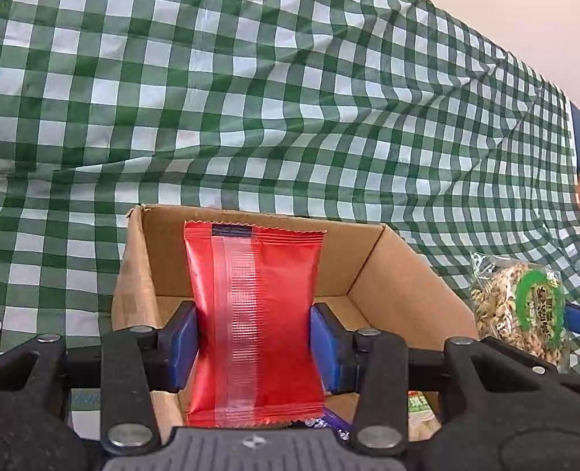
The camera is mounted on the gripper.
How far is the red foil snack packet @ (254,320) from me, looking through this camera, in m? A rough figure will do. ~0.15 m
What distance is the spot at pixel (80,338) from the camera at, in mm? ~349 mm
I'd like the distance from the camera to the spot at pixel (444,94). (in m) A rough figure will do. ~0.77 m
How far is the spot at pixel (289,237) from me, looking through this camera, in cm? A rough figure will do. ~16 cm
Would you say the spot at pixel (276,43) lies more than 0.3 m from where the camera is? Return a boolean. True
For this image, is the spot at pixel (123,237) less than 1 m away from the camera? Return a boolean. True
